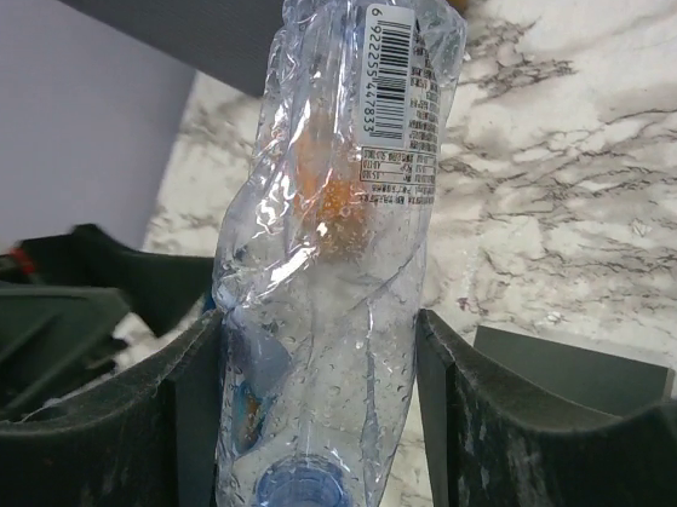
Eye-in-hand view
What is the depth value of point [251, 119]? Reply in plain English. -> Estimated at 56.8 cm.
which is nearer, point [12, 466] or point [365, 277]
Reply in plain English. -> Going with point [12, 466].
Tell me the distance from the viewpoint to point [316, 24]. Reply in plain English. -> I'd estimate 11.8 cm.
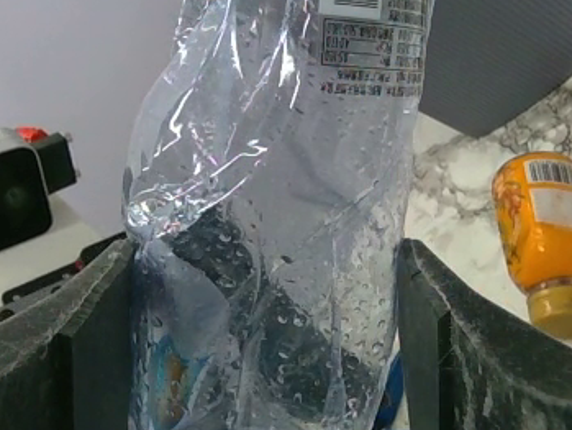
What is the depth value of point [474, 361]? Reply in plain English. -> Estimated at 8.1 cm.
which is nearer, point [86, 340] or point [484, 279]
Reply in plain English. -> Going with point [86, 340].
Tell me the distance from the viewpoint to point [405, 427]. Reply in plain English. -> I'd estimate 53.0 cm.
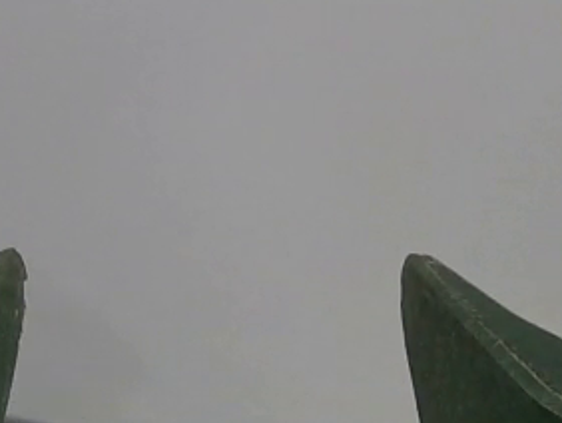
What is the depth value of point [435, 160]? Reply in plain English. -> Estimated at 43.0 cm.
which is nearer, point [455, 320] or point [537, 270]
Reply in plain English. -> Going with point [455, 320].
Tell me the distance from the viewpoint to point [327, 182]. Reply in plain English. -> I'd estimate 44.9 cm.
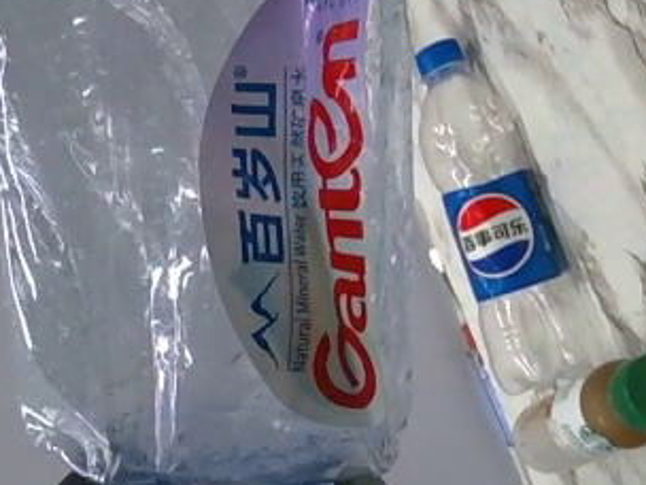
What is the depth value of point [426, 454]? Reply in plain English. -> Estimated at 75.9 cm.
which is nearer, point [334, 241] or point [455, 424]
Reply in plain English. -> Going with point [334, 241].
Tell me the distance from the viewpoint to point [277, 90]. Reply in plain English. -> I'd estimate 10.1 cm.
